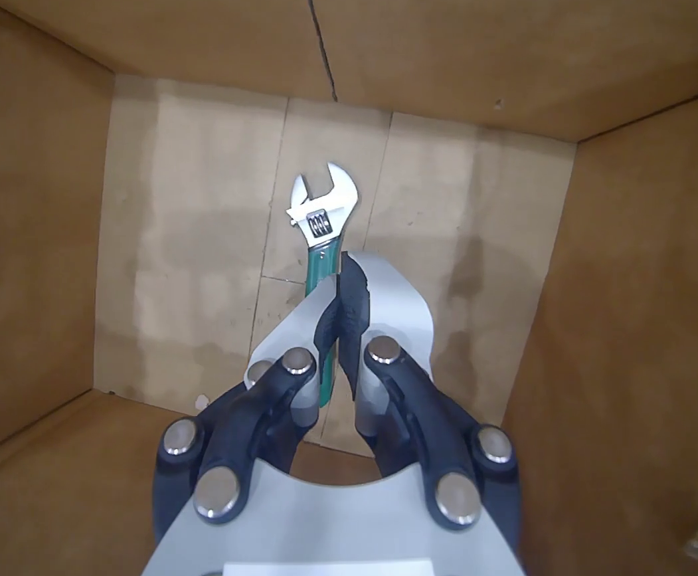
(1) Tell which is farther away: point (662, 259) or point (564, 4).
Solution: point (662, 259)
(2) Measured from the camera, is point (593, 22) farther than point (143, 202)?
Solution: no
(3) How much extra distance from the camera does point (536, 254) have compared with point (198, 39)? Report lengths in cm.
Solution: 5.8 cm
(4) Give the 3D distance separating point (316, 309) and point (593, 22). Report lengths in cm.
Solution: 11.9 cm
